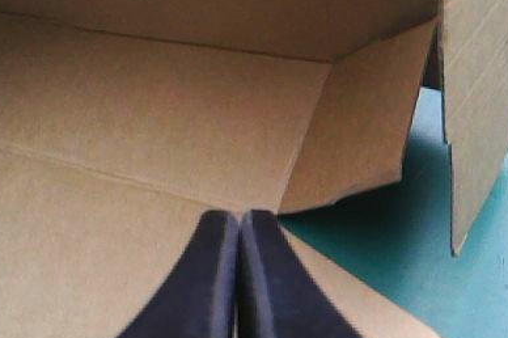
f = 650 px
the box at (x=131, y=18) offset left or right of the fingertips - left by 63 mm
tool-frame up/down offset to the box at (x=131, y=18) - down by 29 mm
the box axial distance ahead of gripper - 286 mm
